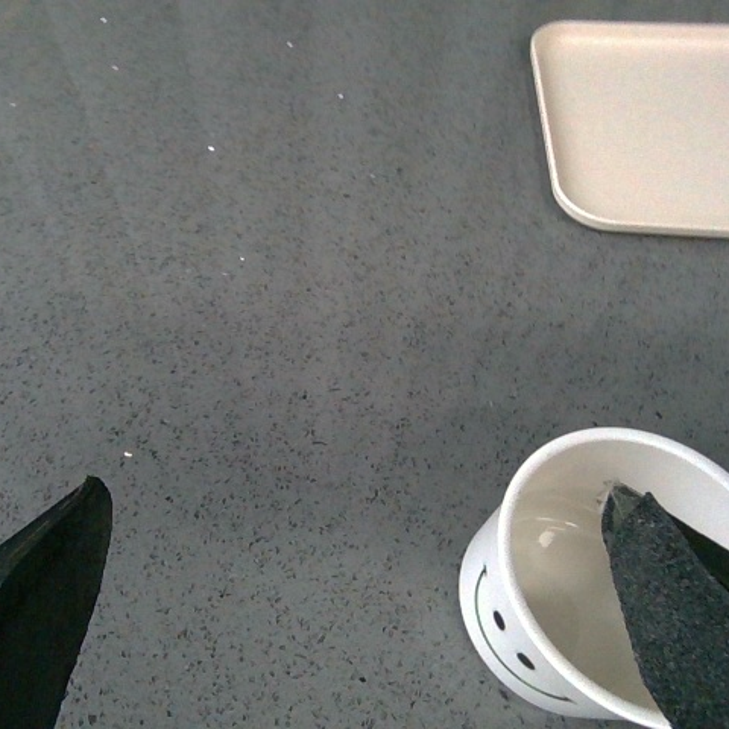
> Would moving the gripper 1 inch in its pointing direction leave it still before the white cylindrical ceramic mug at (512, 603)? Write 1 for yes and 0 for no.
1
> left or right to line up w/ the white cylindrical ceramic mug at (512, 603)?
right
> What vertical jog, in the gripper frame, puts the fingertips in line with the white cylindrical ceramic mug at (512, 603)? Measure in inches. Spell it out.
down three inches
